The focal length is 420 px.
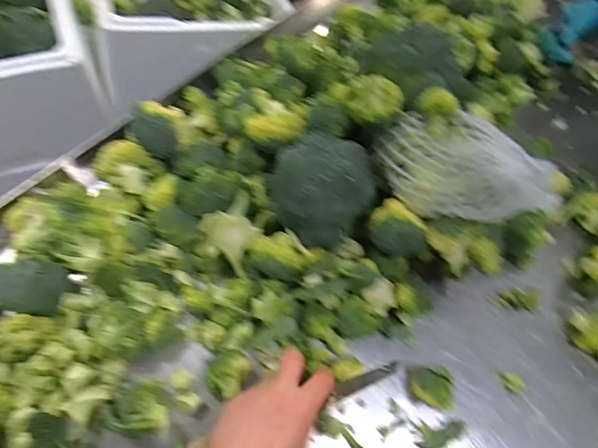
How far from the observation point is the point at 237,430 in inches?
13.56

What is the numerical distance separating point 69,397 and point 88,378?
2.3 cm

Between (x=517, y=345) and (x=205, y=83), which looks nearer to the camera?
(x=517, y=345)

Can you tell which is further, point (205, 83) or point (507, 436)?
point (205, 83)

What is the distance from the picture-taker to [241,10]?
0.931 m

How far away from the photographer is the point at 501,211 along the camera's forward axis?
39.1cm

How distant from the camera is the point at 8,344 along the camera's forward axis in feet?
1.314

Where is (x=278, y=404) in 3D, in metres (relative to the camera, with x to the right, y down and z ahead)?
(-0.017, 0.153, 0.354)

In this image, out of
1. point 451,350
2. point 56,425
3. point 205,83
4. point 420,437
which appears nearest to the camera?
point 56,425

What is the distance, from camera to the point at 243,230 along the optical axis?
1.442 feet

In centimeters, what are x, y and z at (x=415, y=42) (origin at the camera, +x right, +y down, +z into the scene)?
(12.3, -19.2, 44.3)

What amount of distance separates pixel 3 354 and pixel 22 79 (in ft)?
1.868

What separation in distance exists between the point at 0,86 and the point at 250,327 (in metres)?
0.674

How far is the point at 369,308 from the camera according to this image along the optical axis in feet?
1.524

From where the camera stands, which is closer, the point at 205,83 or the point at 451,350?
the point at 451,350

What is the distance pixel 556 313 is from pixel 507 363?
0.100 metres

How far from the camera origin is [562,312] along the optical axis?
53.2 centimetres

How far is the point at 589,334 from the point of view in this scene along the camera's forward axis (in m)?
0.502

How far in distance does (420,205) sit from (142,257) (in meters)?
0.306

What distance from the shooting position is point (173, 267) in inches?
18.55

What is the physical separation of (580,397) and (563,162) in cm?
33.7

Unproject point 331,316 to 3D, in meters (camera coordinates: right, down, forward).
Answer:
(0.036, 0.100, 0.451)

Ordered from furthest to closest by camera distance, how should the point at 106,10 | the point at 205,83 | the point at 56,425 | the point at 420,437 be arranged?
1. the point at 106,10
2. the point at 205,83
3. the point at 420,437
4. the point at 56,425
